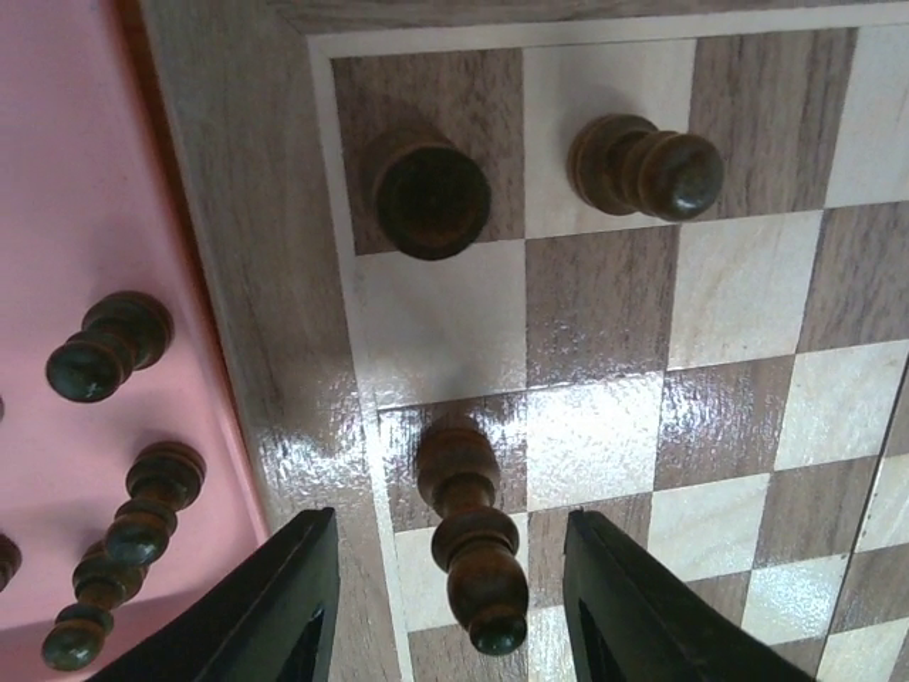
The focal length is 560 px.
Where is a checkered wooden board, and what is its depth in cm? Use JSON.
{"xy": [692, 380], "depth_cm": 11.6}
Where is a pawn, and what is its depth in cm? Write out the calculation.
Position in the image: (629, 166)
Edges: (632, 212), (657, 131)
Apparent size = √((657 - 632)² + (212 - 131)²) = 85 px
Actual size ≈ 1.1 cm
Depth = focal length · actual size / apparent size = 560 · 1.1 / 85 = 7.2 cm
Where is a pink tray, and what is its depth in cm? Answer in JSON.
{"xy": [87, 223], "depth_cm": 10.6}
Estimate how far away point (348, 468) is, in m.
0.112
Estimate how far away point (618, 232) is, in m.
0.101
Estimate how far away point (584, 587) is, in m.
0.084
